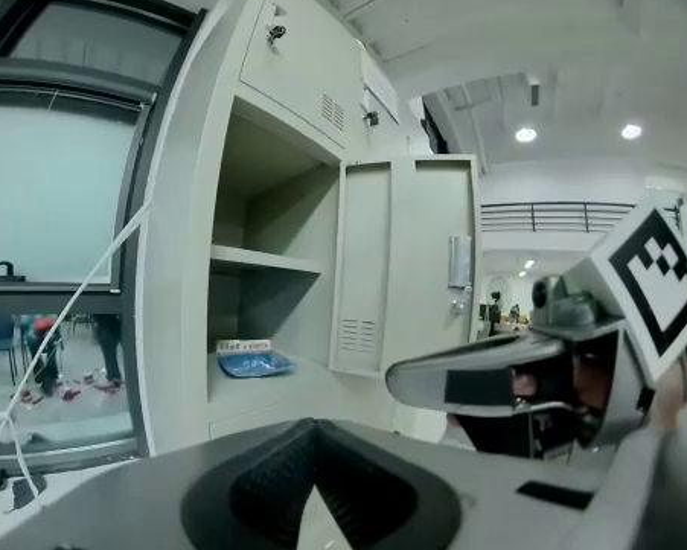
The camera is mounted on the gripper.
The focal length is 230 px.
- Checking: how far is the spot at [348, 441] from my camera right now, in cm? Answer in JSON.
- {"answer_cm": 8.0}
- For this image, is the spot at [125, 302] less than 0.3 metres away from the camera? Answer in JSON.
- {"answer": false}
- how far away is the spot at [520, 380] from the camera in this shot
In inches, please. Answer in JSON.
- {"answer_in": 3.7}
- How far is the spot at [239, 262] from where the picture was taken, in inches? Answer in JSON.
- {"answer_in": 14.1}
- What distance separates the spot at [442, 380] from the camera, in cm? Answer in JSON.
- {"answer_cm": 11.6}
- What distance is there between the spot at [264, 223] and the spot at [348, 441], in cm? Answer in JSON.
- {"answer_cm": 65.0}
